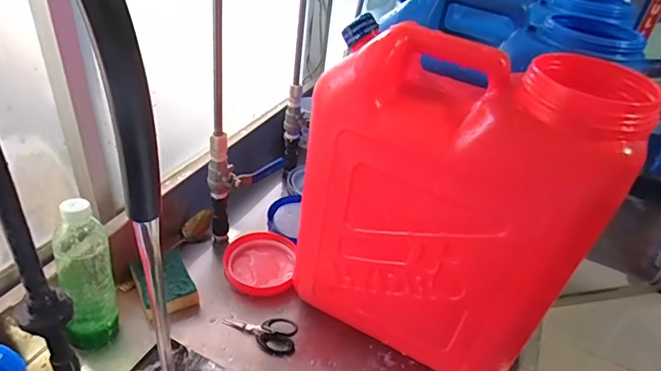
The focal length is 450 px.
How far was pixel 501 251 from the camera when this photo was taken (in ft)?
1.52

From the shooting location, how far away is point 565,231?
43.7 cm

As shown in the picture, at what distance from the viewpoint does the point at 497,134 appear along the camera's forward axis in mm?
422

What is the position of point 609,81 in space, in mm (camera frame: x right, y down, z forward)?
(283, -106, 472)

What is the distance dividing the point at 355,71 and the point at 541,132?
0.609ft

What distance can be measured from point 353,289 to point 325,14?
744 millimetres

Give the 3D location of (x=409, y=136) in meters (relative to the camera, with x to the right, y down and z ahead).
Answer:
(0.080, -0.049, 0.462)

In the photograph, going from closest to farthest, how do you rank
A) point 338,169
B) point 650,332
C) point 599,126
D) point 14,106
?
point 599,126, point 338,169, point 14,106, point 650,332

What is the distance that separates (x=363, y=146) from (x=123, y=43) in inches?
11.80

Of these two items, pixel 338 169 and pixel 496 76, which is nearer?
pixel 496 76

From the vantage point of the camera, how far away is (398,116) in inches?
18.37

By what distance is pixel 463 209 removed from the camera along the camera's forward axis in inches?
17.99

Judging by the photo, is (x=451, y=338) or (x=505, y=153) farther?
(x=451, y=338)

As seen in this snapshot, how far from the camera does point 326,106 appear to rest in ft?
1.59

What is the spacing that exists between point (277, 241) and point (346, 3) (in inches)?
29.11

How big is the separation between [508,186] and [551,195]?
0.04 m

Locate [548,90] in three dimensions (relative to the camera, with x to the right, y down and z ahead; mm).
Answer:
(191, -84, 406)

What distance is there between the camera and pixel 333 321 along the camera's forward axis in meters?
0.66

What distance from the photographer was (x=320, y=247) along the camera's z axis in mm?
583

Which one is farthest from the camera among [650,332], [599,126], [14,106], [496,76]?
[650,332]

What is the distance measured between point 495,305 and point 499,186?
149 mm

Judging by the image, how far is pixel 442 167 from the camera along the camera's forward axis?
449 millimetres

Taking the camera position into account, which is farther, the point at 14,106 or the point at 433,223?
the point at 14,106
